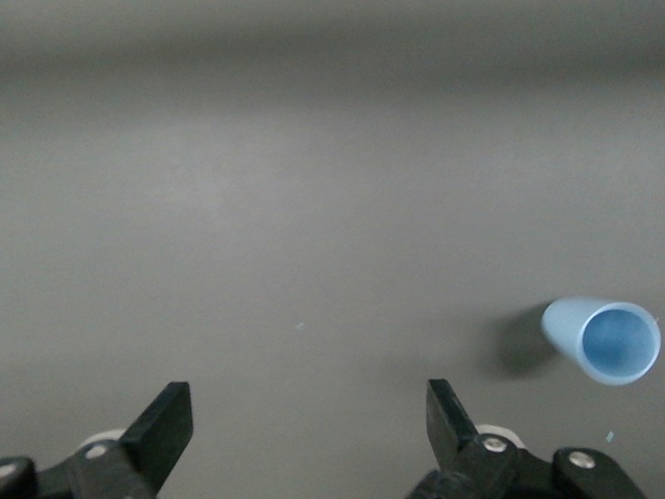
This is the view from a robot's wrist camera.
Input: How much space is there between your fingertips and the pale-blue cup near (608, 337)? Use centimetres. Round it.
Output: 44
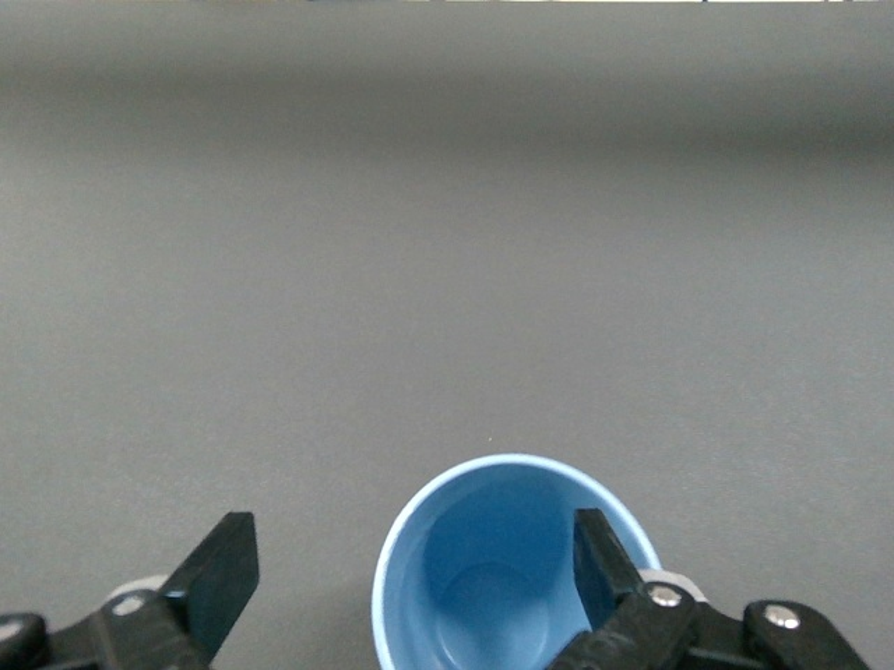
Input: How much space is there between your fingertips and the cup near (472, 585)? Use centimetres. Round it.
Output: 8
